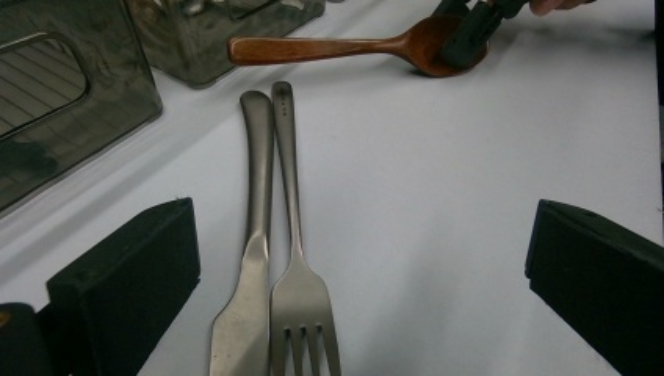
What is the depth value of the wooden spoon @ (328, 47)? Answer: 21.1 cm
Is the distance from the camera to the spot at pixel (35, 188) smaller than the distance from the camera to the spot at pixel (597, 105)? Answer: yes
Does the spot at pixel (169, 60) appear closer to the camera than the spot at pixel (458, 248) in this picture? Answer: no
